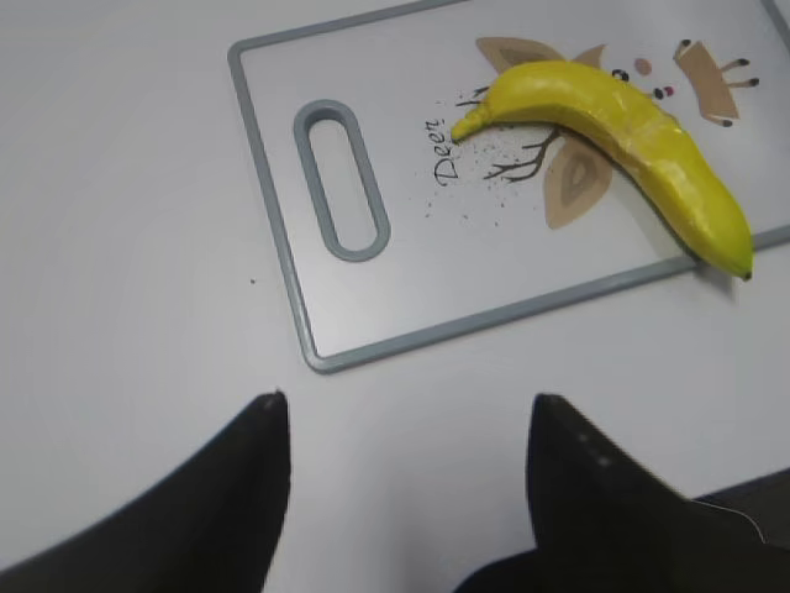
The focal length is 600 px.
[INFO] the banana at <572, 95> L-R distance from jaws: right by 0.10 m
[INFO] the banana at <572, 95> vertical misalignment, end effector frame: up by 0.05 m
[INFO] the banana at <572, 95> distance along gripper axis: 0.27 m
